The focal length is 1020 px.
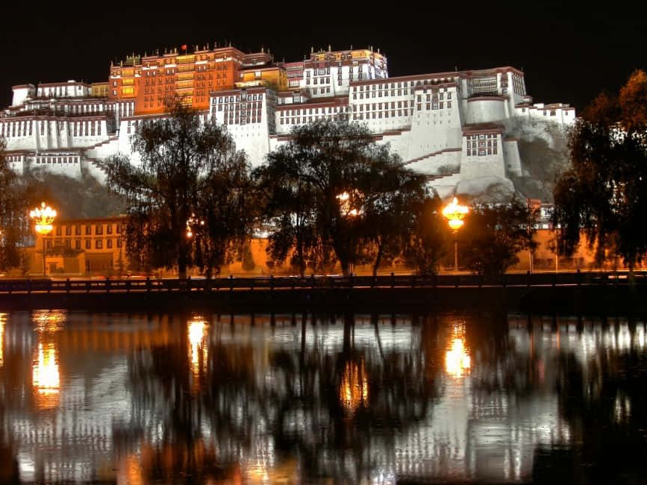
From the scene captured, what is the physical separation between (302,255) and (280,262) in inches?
49.3

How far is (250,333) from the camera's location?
30708 millimetres

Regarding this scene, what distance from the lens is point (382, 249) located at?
53432 mm

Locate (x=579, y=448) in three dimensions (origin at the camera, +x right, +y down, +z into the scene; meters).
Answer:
(3.13, 2.52, 12.65)

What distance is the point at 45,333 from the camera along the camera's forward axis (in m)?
31.5

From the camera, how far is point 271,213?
52.7 meters

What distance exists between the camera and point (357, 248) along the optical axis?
53.7 m

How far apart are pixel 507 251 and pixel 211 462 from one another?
2099 inches

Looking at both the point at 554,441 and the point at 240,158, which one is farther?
the point at 240,158

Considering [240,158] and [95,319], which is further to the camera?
[240,158]

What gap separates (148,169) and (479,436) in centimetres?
4250

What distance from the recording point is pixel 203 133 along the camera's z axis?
53.1 meters

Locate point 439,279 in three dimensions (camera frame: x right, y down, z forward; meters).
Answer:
(5.29, 1.70, 47.09)

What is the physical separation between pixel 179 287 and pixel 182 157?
717 cm

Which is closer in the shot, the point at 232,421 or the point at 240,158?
the point at 232,421

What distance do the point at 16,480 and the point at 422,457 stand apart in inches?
185

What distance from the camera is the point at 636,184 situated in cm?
3401

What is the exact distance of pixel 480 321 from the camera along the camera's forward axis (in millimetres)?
34832

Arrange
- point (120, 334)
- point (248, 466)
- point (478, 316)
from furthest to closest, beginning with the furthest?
point (478, 316) → point (120, 334) → point (248, 466)

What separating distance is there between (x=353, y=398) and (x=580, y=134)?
24.0 meters

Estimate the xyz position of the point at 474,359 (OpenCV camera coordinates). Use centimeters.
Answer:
(328, 255, 2238)

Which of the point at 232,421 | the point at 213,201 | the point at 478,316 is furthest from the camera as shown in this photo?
the point at 213,201

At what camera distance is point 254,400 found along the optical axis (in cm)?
1641
